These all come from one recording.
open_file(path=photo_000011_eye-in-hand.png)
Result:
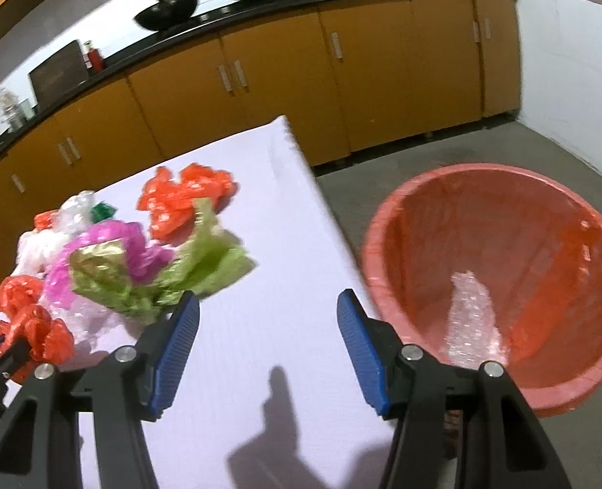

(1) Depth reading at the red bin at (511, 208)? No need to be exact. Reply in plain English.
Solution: Close to 30 cm.
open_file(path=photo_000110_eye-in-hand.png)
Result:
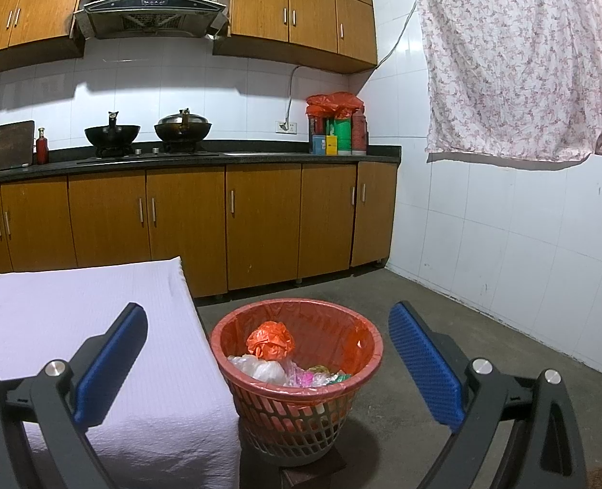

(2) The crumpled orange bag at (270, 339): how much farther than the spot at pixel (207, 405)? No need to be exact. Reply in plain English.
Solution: by 14 cm
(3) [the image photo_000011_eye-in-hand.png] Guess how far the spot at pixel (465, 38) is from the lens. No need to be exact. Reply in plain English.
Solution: About 95 cm.
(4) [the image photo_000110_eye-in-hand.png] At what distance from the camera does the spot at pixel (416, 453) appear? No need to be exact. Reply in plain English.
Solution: Roughly 66 cm.
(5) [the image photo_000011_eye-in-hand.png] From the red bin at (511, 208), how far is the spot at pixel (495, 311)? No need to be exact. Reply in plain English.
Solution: approx 15 cm
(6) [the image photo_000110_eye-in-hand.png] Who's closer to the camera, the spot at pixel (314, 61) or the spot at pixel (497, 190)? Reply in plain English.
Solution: The spot at pixel (497, 190) sits closer.
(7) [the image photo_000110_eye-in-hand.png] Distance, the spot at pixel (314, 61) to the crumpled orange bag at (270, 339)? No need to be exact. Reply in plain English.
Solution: The distance is about 201 cm.
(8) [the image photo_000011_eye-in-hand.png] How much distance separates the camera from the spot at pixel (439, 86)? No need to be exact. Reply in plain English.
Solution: It's roughly 110 cm from the lens.
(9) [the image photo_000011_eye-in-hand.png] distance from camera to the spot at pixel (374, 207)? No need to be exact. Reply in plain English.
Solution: The camera is 107 cm from the spot at pixel (374, 207).
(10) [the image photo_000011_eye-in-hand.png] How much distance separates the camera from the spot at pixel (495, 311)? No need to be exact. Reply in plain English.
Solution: Somewhere near 36 cm.
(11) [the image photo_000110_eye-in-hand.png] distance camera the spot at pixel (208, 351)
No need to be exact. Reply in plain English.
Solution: About 40 cm from the camera.
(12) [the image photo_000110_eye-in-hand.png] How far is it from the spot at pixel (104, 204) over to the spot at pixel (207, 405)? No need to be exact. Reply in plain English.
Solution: Around 115 cm.
